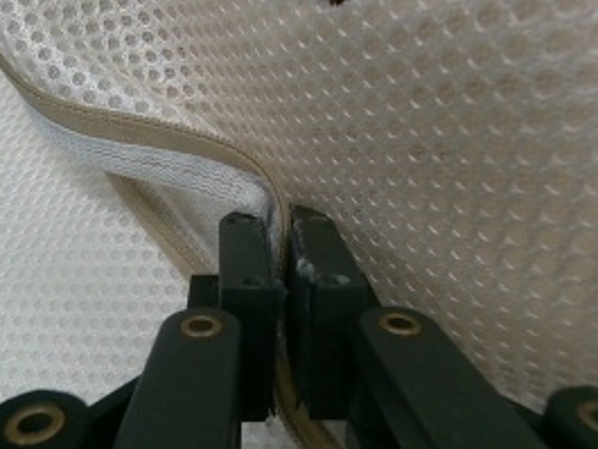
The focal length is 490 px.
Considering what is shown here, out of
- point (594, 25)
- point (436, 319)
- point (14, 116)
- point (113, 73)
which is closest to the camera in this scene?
point (594, 25)

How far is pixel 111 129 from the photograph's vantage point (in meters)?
0.12

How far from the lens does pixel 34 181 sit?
0.469ft

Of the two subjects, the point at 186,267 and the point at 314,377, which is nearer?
the point at 314,377

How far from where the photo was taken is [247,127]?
0.352 ft

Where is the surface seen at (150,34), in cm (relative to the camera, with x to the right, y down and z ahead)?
(-3.6, -4.5, 11.5)

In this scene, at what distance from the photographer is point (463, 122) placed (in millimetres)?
82

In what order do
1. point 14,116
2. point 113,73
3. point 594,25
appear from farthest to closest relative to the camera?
1. point 14,116
2. point 113,73
3. point 594,25

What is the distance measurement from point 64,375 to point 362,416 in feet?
0.23

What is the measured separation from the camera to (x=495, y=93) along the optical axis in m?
0.09

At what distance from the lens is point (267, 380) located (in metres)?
0.08

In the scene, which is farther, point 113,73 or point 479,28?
point 113,73

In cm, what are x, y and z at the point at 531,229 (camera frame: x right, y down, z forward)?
(3.6, 0.1, 8.2)

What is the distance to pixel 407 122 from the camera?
94 mm

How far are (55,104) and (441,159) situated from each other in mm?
96

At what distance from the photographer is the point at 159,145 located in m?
0.11

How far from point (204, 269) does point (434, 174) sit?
5.5cm

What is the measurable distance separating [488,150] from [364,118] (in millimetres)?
31

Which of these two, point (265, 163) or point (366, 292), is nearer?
point (366, 292)

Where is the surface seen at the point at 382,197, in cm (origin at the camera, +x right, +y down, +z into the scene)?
(1.5, -0.5, 9.5)

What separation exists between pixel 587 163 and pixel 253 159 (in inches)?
2.42

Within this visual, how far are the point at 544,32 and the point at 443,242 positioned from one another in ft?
0.12

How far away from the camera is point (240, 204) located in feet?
0.36
